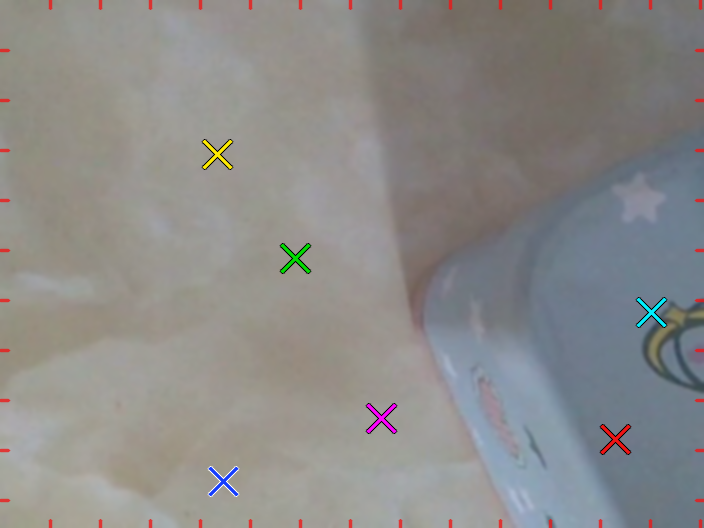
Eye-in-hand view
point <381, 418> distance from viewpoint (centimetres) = 16.1
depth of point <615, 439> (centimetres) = 8.9
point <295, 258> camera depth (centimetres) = 16.2
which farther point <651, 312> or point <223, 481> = point <223, 481>
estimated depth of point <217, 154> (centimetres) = 16.1
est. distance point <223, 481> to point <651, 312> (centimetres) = 9.5
